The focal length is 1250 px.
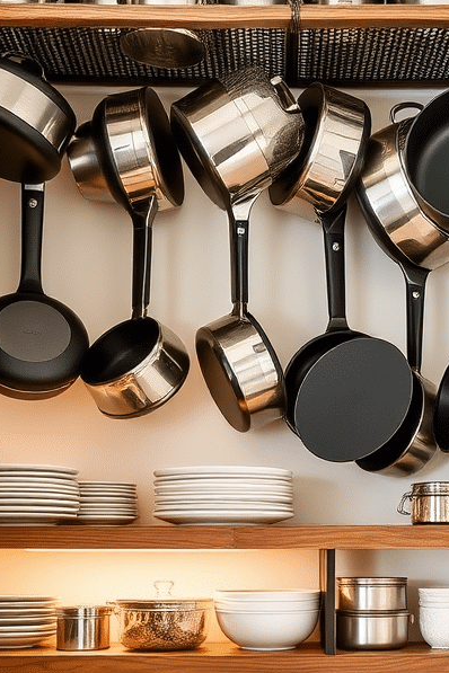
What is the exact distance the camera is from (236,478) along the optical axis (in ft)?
7.13

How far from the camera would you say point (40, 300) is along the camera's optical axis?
7.69 ft

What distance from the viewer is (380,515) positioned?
95.4 inches

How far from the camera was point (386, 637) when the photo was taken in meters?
2.16

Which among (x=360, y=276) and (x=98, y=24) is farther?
(x=360, y=276)

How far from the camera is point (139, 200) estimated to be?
236 cm

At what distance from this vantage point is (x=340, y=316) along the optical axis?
7.59ft

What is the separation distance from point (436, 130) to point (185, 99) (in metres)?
0.45

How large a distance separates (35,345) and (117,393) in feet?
0.59

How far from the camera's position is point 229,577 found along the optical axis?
2422 mm

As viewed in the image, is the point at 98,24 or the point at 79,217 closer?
the point at 98,24

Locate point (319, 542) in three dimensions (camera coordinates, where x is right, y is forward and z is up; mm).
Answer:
(164, 2129, -356)

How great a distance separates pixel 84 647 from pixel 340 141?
101 cm

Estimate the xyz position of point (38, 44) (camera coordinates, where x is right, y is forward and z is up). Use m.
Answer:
(-0.32, 2.27, 0.50)

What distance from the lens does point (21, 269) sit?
7.82ft

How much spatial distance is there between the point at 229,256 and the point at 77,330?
0.35 meters

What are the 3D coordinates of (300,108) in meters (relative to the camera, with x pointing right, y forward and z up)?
(0.14, 2.32, 0.41)

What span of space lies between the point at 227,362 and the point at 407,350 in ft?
1.25

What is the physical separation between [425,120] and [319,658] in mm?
961

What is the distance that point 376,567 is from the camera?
240 centimetres
